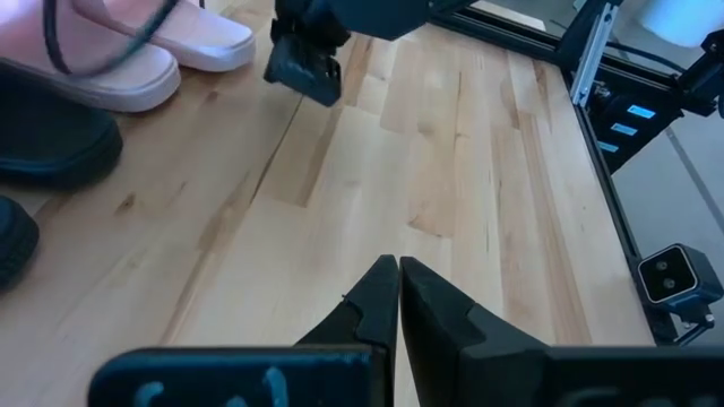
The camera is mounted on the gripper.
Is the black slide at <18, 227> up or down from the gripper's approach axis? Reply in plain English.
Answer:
For pointing at the black slide at <18, 227>, the required vertical shift in the gripper's frame is down.
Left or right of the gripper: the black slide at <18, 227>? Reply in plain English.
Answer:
The lateral correction needed for the black slide at <18, 227> is to the left.
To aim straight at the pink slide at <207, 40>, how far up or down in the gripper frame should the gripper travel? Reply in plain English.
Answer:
The up/down offset of the pink slide at <207, 40> from the tool axis, in the tool frame, is 0.090 m up.
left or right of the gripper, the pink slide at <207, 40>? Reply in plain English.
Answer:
The lateral correction needed for the pink slide at <207, 40> is to the left.
